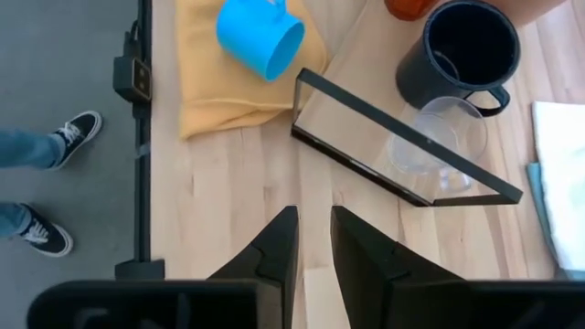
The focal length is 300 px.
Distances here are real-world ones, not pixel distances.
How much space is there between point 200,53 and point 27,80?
1355mm

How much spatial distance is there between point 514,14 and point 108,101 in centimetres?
141.5

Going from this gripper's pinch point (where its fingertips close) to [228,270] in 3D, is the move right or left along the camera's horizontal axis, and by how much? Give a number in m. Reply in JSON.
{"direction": "left", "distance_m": 0.023}

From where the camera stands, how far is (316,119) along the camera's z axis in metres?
0.374

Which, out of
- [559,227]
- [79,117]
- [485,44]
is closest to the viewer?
[485,44]

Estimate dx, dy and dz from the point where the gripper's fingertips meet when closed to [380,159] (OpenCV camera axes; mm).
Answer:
(104, -28, 260)

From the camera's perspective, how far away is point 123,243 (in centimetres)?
122.9

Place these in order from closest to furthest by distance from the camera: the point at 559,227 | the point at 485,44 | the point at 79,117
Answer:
the point at 485,44
the point at 559,227
the point at 79,117

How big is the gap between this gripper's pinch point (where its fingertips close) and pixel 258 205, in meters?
0.297

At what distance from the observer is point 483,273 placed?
0.399 meters

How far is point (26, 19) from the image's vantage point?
1.320 metres

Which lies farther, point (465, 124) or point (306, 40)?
point (306, 40)

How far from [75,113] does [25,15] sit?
0.524 meters

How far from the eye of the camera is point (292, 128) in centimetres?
38.4

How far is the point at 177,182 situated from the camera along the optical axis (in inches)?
15.68

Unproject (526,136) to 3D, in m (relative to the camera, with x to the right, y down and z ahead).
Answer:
(0.349, -0.045, 0.430)

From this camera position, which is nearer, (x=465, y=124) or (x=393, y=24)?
(x=465, y=124)

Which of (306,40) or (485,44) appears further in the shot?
(306,40)

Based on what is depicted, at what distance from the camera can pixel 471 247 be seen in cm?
40.3

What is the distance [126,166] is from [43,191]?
359 mm

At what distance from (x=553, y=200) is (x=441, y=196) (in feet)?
0.611

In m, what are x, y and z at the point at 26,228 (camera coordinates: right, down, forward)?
(-1.049, 0.243, 1.171)

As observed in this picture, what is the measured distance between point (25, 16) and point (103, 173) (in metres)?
0.808

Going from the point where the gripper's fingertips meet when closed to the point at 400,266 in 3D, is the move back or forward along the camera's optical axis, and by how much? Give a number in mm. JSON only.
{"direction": "back", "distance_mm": 45}

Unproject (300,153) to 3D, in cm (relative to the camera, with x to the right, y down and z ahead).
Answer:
(1.5, -1.8, 41.1)

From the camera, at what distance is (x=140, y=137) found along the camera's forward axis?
15.90 inches

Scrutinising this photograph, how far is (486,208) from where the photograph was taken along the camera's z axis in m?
0.412
